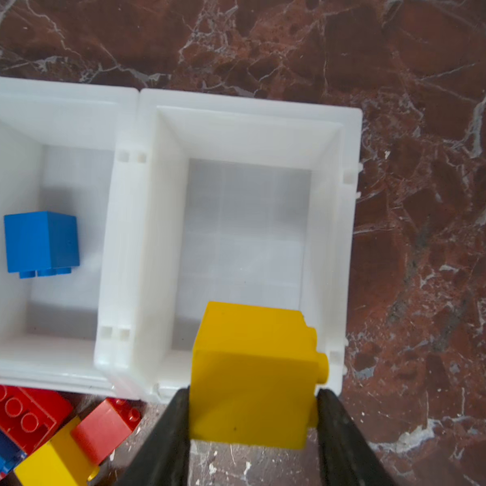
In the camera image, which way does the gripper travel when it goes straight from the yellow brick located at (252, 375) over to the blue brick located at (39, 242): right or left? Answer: left
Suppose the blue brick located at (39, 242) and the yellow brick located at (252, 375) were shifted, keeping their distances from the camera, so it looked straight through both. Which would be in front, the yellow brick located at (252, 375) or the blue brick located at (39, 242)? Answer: the yellow brick
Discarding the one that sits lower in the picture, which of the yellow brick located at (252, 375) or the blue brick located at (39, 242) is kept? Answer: the blue brick
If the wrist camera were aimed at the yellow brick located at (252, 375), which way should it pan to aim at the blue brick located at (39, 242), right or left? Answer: left
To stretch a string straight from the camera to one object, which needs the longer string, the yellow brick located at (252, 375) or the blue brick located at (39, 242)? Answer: the blue brick
